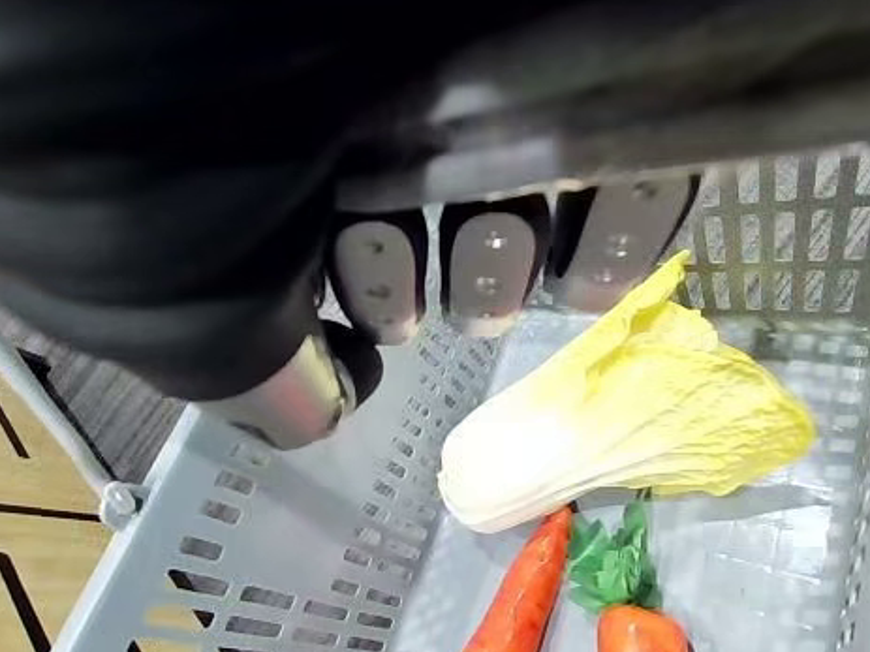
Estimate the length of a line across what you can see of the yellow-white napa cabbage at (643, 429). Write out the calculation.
Real size ≈ 13.6 cm
Edges: (522, 523), (742, 353)
Apparent size = √((742 − 522)² + (523 − 353)²) = 278 px
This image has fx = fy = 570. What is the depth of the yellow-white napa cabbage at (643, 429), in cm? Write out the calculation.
Distance = focal length × real size / apparent size = 570 × 13.6 / 278 = 27.9 cm
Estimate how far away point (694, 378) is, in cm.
24.9
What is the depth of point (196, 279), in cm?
6.5
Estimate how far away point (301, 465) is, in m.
0.26
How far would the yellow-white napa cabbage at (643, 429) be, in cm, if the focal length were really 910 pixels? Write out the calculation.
Distance = focal length × real size / apparent size = 910 × 13.6 / 278 = 44.5 cm
